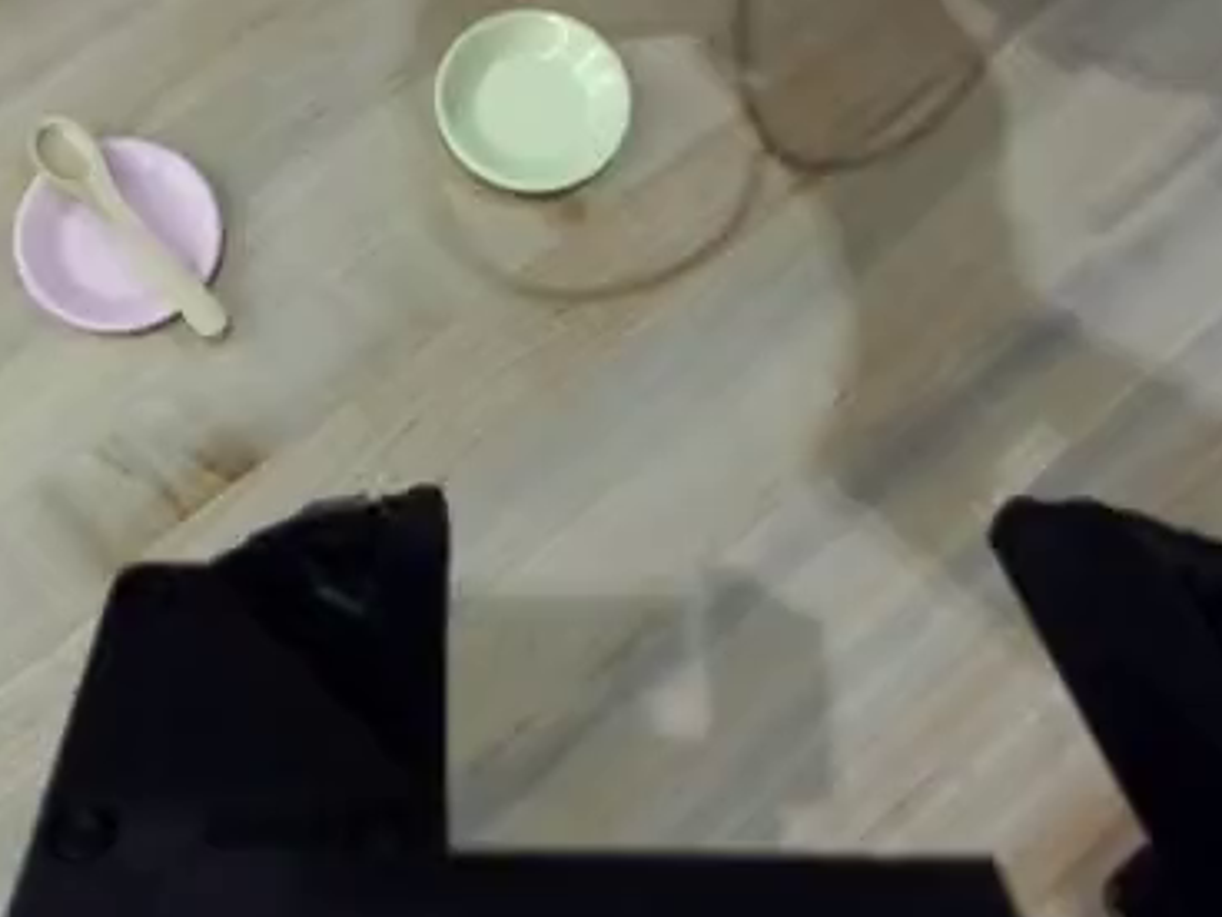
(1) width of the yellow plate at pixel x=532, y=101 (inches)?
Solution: About 3.2 in, judging by the image.
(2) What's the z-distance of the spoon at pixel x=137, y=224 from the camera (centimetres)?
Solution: The camera is 47.2 cm from the spoon at pixel x=137, y=224.
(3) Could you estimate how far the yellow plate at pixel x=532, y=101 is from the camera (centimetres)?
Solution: About 49.5 cm.
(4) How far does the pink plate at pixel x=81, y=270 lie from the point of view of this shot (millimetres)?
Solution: Maybe 471 mm.
